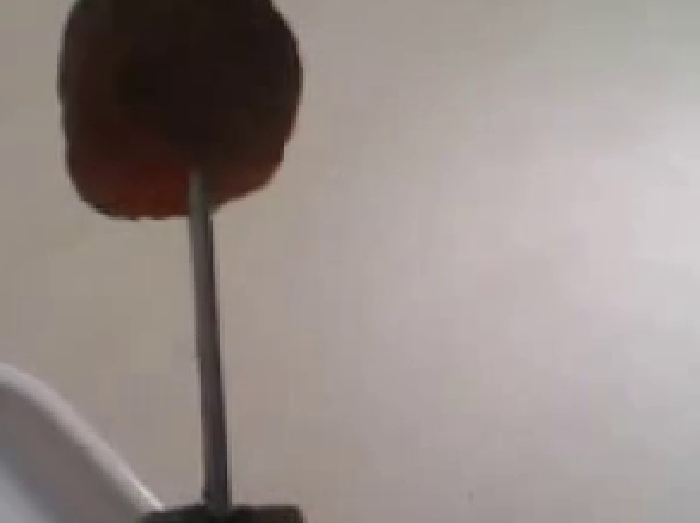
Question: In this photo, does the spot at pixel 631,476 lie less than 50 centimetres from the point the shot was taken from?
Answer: Yep.

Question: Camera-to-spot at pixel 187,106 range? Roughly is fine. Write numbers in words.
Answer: Eleven centimetres.

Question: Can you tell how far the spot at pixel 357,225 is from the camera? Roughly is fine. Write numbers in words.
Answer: Thirty-eight centimetres.

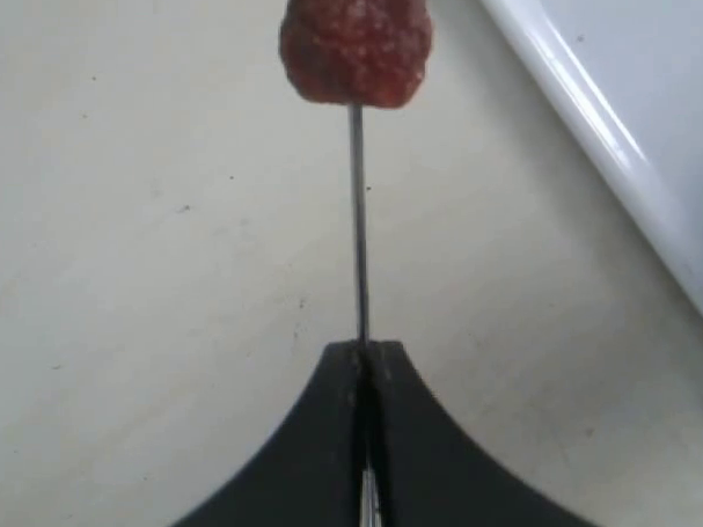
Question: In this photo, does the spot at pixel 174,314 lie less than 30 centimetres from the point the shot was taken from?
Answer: Yep.

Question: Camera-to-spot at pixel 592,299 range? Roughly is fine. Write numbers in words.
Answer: Twenty-two centimetres.

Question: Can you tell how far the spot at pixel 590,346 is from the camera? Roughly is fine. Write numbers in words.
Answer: Twenty-two centimetres.

